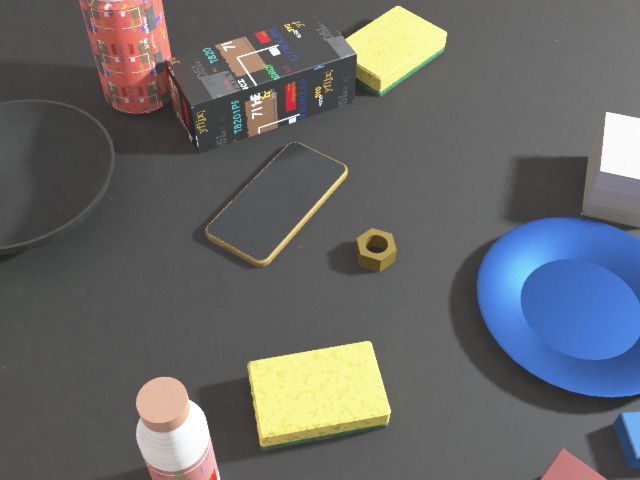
Query: What is the depth value of the sponge at (317, 395), in meters?
Result: 0.576 metres
Query: What is the depth value of the plate at (567, 303), in meters?
Result: 0.656 metres
Query: What is the depth value of the phone at (276, 204), in meters?
Result: 0.716 metres
Query: What is the depth value of the point at (284, 10), in meters?
Result: 0.918 metres
Query: What is the depth value of the point at (125, 452), in meters?
Result: 0.573 metres
